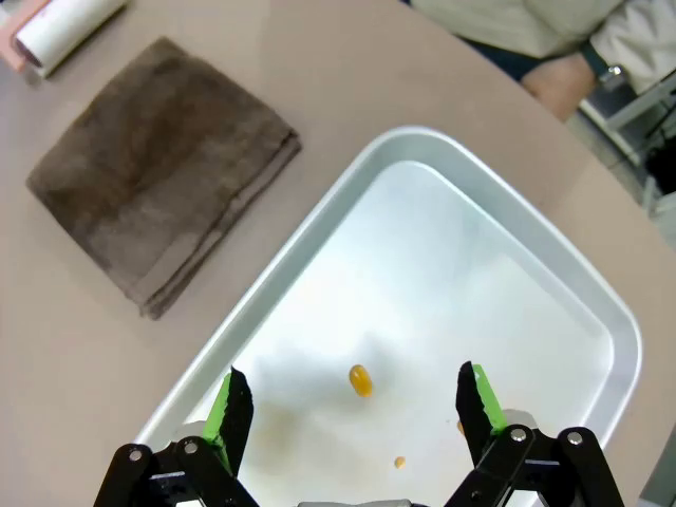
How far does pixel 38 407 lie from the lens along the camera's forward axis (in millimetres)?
212

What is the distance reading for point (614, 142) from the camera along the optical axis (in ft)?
3.665

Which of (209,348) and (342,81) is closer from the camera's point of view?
(209,348)

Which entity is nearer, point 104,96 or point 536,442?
point 536,442

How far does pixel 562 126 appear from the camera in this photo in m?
0.310

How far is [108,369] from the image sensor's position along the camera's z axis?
8.90 inches

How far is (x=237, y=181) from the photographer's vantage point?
0.803 ft

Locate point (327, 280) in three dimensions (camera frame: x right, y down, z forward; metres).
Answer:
(-0.006, 0.013, 0.253)

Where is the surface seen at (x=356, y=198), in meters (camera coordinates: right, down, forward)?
(0.013, -0.043, 0.259)

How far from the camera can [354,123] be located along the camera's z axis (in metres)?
0.278

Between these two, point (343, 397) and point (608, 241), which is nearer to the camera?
point (343, 397)

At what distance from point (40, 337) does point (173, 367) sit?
0.112m

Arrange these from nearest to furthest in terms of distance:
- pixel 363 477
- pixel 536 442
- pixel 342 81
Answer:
pixel 536 442 < pixel 363 477 < pixel 342 81

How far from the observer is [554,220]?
28.8 cm

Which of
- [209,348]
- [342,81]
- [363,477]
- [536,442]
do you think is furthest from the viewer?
[342,81]

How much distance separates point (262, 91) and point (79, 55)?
0.186 metres

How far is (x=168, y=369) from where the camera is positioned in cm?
23.2

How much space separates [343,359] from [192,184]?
0.501ft

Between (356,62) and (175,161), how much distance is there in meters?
0.164

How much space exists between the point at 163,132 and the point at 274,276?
0.439 feet

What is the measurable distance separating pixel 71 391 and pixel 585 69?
0.564 m

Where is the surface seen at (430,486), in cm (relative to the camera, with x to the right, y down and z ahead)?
(6.7, 16.2, 23.9)

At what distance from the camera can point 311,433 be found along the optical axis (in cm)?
23.5
